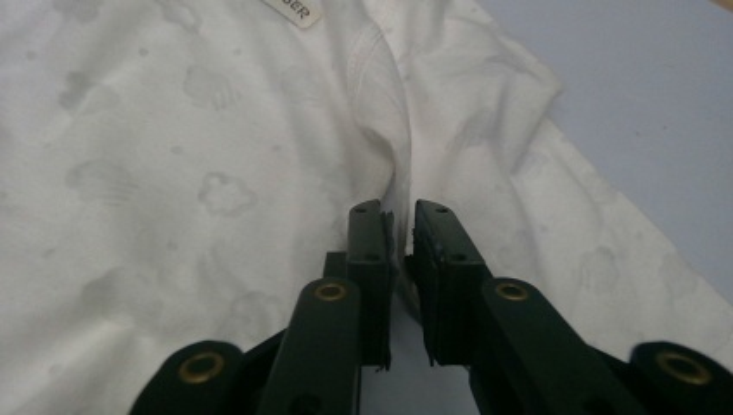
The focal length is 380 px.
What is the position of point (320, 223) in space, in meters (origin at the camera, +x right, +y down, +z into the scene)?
(-0.012, 0.004, 0.097)

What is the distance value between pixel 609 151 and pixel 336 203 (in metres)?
0.122

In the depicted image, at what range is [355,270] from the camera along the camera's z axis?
7.4 cm

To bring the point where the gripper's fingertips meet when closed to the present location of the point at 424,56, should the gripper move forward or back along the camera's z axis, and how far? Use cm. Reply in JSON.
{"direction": "forward", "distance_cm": 3.3}

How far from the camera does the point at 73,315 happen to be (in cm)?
7.7

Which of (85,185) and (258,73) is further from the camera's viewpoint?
(258,73)

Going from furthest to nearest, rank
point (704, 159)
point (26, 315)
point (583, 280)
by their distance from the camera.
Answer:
1. point (704, 159)
2. point (583, 280)
3. point (26, 315)

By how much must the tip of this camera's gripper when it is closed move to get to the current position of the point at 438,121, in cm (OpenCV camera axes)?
(1.5, -3.5, 1.3)

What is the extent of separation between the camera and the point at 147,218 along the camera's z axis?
0.088m

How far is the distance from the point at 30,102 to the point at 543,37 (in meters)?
0.200

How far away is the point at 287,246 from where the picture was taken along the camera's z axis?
93 millimetres

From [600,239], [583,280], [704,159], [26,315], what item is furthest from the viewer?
[704,159]

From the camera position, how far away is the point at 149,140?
95 millimetres

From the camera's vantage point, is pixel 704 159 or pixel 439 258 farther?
pixel 704 159

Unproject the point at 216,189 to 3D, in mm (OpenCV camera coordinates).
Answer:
(-37, -5, 95)

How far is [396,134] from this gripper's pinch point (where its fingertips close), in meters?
0.029

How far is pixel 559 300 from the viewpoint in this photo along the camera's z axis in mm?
105

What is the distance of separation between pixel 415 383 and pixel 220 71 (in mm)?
101

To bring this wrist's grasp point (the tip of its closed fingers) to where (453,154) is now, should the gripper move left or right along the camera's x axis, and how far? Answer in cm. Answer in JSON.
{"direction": "right", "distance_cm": 1.9}

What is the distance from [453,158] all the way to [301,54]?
6.2cm

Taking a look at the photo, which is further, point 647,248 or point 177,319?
point 647,248

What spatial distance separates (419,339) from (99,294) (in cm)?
7.2

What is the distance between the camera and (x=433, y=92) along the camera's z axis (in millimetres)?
131

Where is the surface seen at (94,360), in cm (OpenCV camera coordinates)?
(-5.4, 3.1, 7.4)

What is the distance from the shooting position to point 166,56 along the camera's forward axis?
11.0cm

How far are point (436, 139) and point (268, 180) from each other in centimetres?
5.6

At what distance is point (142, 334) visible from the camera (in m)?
0.079
